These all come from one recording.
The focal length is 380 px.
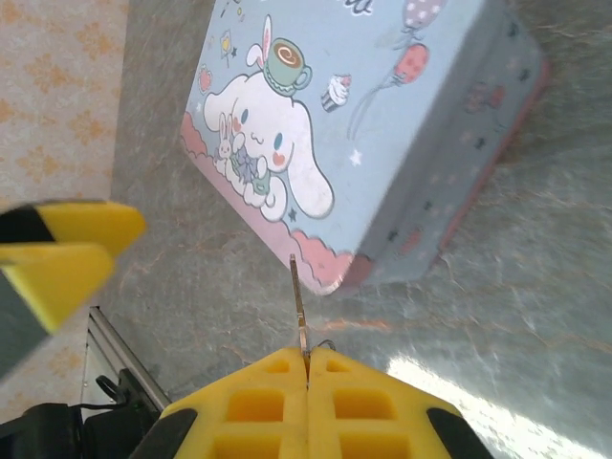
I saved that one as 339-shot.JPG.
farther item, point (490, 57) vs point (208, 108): point (208, 108)
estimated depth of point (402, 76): 128mm
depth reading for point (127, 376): 509mm
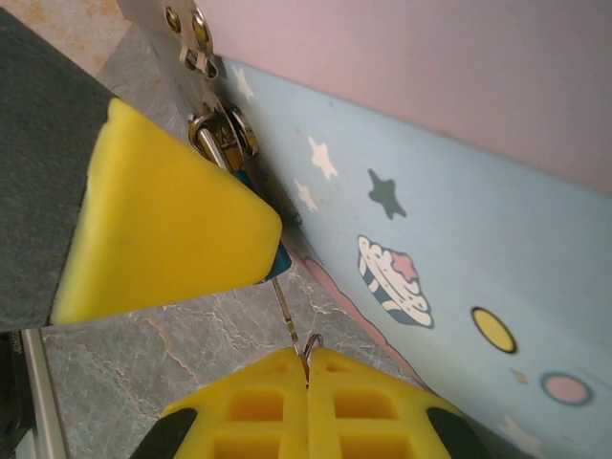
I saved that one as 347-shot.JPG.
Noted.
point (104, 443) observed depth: 246mm
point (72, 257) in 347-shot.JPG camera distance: 55mm
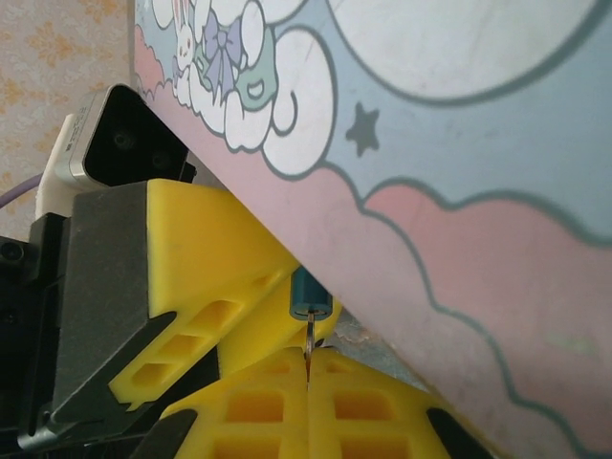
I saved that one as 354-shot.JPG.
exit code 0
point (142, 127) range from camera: 160mm
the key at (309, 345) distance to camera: 90mm
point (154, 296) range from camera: 76mm
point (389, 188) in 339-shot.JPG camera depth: 132mm
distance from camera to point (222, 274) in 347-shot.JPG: 73mm
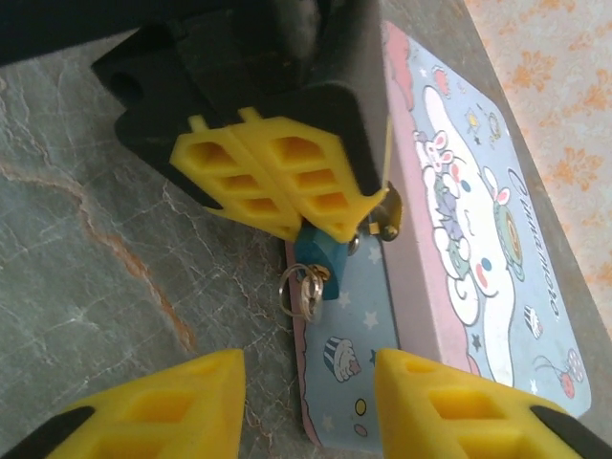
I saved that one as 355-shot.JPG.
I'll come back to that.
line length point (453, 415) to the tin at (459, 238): 90mm
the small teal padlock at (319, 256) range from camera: 117mm
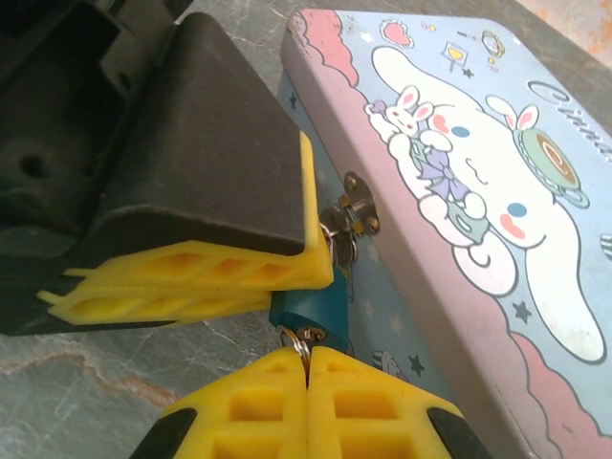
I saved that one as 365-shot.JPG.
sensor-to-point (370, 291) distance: 123mm
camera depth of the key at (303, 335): 94mm
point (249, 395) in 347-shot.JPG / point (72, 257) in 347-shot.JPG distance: 40mm
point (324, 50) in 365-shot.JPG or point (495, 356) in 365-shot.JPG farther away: point (324, 50) in 365-shot.JPG
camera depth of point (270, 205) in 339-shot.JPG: 179mm
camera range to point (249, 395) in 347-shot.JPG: 72mm
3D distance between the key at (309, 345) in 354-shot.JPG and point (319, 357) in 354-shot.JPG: 6mm
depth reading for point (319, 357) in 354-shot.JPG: 84mm
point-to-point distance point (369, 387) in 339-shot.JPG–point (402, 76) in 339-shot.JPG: 102mm
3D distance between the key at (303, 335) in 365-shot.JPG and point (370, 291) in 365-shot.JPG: 36mm
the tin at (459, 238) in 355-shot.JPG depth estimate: 151mm
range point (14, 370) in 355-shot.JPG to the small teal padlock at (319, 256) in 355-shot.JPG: 98mm
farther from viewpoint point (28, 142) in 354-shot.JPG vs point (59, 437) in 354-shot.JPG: point (28, 142) in 354-shot.JPG
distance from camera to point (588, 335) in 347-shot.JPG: 33mm
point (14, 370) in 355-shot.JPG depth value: 111mm
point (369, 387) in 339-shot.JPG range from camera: 71mm
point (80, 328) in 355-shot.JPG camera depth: 124mm
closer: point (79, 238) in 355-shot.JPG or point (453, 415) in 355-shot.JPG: point (453, 415) in 355-shot.JPG
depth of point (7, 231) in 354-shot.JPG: 541mm
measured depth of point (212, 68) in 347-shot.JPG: 74mm
